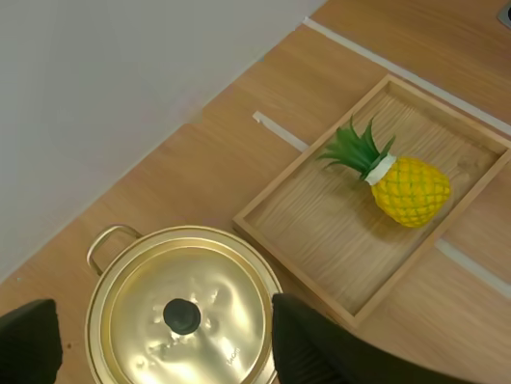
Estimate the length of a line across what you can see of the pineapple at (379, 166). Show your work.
Physical size: about 12.1 cm
Edges: (336, 134), (438, 211)
Apparent size = sqrt((438 - 336)^2 + (211 - 134)^2) = 128 px
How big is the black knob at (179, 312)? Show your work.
Physical size: about 3.0 cm
Edges: (169, 302), (195, 328)
Apparent size = sqrt((195 - 169)^2 + (328 - 302)^2) = 37 px
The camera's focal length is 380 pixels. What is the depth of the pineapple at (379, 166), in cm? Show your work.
Depth = focal length * physical size / apparent size = 380 * 12.1 / 128 = 35.9 cm
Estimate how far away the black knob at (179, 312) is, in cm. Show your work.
Depth = focal length * physical size / apparent size = 380 * 3.0 / 37 = 30.8 cm
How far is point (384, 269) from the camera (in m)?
0.370
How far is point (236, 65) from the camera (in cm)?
47.8
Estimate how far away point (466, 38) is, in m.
0.473
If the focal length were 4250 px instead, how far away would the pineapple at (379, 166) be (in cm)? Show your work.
Depth = focal length * physical size / apparent size = 4250 * 12.1 / 128 = 401.8 cm
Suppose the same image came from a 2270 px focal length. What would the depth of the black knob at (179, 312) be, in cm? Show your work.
Depth = focal length * physical size / apparent size = 2270 * 3.0 / 37 = 184.1 cm
